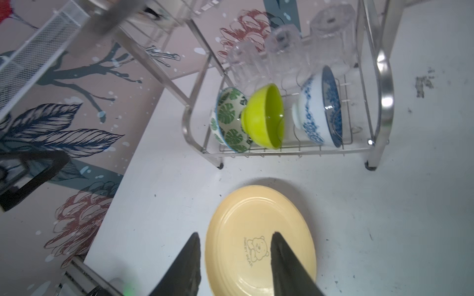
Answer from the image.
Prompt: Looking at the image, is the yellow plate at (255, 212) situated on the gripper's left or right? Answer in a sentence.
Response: Relative to the gripper, the yellow plate at (255, 212) is on the right.

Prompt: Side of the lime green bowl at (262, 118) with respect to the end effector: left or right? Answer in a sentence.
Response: Horizontally, the lime green bowl at (262, 118) is offset from the gripper to the right.

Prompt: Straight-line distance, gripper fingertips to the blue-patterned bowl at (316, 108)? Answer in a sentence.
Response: The blue-patterned bowl at (316, 108) lies roughly 19.0 cm from the fingertips.

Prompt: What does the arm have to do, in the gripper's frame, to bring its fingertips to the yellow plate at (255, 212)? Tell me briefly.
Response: Shift 4.0 cm right, 15.7 cm down and 16.4 cm forward.

